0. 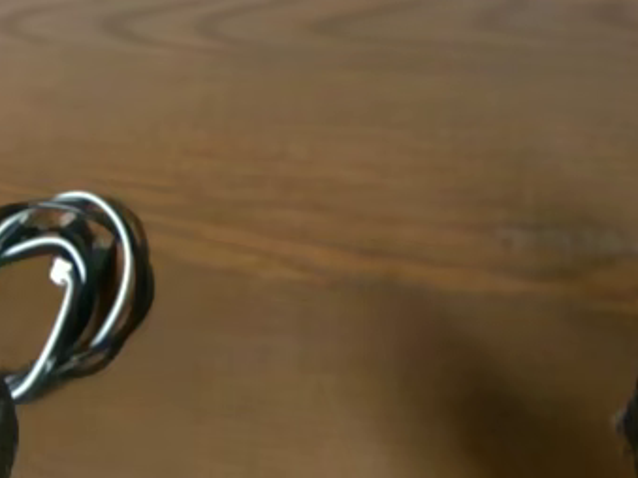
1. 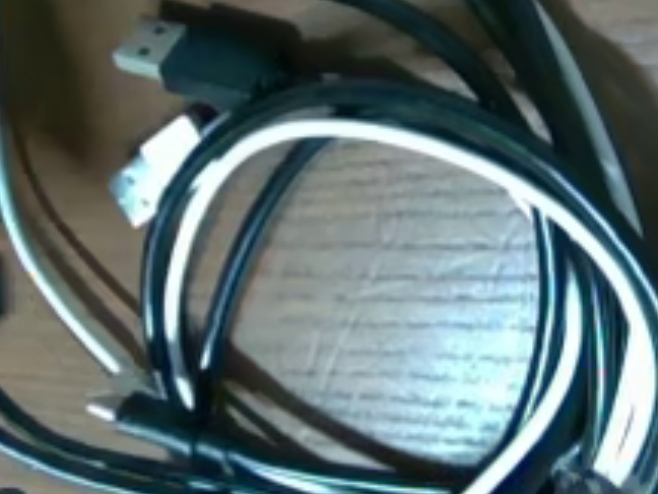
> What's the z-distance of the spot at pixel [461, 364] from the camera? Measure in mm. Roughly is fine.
189mm
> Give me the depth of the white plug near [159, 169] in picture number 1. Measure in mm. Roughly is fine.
201mm
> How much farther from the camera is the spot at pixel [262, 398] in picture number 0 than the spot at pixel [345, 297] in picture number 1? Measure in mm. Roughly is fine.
126mm
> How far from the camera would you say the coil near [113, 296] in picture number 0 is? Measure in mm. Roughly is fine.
365mm
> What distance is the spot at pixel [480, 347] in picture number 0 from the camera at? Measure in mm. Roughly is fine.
325mm
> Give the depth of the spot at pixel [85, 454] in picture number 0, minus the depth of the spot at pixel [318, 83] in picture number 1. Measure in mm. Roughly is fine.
139mm
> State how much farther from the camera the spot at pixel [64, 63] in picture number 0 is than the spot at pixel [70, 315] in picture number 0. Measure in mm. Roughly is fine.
174mm
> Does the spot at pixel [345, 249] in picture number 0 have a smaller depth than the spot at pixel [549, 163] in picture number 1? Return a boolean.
false
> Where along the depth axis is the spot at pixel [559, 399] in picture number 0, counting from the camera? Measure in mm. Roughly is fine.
305mm
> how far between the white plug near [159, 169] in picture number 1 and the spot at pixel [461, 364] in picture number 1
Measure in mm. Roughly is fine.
72mm
